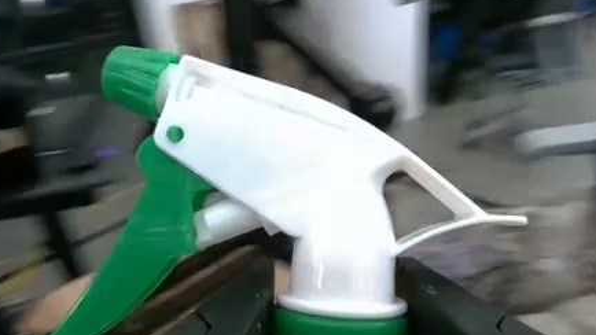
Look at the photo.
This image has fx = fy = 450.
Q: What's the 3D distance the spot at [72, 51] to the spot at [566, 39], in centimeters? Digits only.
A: 310.8
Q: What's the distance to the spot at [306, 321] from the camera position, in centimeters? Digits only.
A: 8.4
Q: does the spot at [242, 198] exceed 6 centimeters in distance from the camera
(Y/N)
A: Y.
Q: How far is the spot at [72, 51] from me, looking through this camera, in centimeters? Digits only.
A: 298.8
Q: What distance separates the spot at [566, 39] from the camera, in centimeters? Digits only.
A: 269.0
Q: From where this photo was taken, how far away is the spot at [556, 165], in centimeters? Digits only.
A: 251.7
